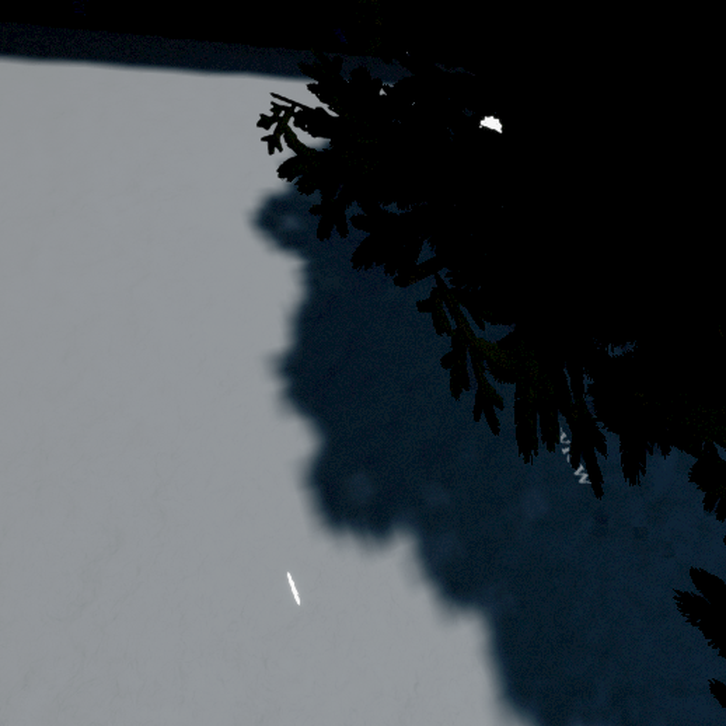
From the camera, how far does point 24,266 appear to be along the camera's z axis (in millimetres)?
2725

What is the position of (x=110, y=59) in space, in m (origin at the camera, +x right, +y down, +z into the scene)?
(-2.17, -2.61, 3.81)

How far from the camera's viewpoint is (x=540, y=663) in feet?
7.81

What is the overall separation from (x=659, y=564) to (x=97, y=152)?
4758 mm

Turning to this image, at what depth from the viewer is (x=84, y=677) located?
1.94 metres

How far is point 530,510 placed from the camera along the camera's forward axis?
2777mm

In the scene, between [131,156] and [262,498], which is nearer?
[262,498]

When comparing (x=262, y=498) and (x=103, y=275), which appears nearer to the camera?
(x=262, y=498)

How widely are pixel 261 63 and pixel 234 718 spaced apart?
5.06 m

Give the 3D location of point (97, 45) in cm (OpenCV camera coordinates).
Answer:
(-231, -276, 385)

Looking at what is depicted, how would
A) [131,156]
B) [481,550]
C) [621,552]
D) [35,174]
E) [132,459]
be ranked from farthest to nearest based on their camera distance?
[131,156] → [35,174] → [621,552] → [481,550] → [132,459]

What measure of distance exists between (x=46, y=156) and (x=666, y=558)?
16.2 feet

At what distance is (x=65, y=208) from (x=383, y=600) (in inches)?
123

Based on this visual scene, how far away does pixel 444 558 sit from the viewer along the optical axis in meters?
2.52

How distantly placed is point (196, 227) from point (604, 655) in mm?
3628

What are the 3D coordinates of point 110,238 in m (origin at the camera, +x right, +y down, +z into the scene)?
(-1.65, -0.82, 2.95)

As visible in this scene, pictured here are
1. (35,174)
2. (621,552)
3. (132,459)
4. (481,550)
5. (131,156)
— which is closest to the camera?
(132,459)

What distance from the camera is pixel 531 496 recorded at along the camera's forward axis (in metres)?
2.82

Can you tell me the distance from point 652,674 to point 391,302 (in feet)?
8.79

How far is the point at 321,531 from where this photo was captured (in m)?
2.43

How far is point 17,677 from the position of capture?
1903mm

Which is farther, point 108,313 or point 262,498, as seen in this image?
point 108,313

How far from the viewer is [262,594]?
222 cm
